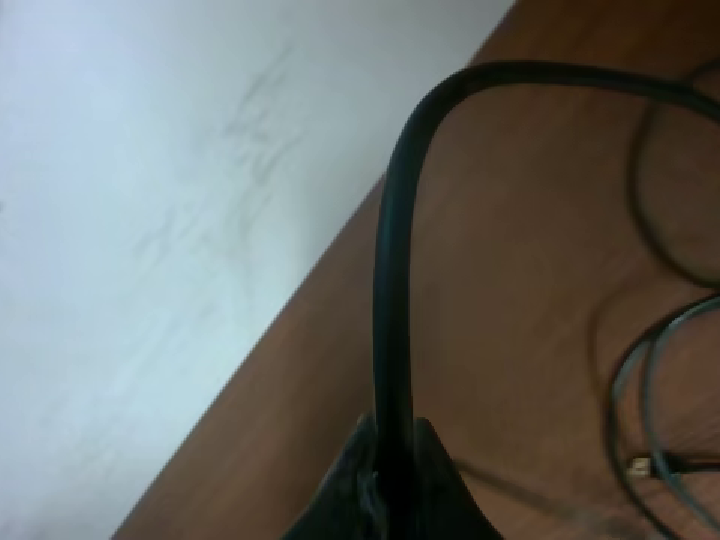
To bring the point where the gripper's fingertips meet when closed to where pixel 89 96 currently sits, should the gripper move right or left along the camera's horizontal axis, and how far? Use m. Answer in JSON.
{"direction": "left", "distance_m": 0.218}

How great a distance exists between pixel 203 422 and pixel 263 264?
11.87 inches

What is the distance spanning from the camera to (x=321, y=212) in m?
0.58

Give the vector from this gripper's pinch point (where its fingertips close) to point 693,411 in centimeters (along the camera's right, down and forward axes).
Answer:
(22.4, 6.4, 22.3)

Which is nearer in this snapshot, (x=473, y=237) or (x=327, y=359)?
(x=473, y=237)

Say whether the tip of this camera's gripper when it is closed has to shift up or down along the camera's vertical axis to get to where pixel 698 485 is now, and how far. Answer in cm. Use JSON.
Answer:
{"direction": "down", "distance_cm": 11.1}

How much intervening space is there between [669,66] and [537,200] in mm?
148

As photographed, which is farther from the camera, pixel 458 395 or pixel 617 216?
pixel 458 395

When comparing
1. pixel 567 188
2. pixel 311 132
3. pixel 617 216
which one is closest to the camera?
pixel 617 216

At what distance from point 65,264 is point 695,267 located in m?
0.55

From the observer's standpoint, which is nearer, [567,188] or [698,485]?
[698,485]

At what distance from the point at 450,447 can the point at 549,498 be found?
0.327 feet

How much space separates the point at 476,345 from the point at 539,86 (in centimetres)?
25.6

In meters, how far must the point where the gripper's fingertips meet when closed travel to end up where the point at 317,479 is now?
0.51

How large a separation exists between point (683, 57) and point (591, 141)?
0.09 m

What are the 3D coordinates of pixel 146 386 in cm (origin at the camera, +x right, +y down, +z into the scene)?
(-27.5, 15.0, 65.3)

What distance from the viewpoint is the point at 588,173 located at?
40.3cm

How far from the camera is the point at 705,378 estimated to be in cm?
31.6

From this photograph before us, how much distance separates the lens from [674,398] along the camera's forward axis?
0.33 m

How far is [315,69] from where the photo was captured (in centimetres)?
45.8

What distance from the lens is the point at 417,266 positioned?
517 millimetres

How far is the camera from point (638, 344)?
350 mm

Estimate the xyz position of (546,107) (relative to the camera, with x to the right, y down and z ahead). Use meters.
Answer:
(0.176, -0.153, 0.443)

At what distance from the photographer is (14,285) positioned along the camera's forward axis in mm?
478

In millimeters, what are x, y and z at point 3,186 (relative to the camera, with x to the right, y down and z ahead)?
(-286, -67, 414)

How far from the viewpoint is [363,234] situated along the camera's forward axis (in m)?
0.58

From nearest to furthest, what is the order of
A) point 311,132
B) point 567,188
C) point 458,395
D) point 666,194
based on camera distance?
point 666,194
point 567,188
point 458,395
point 311,132
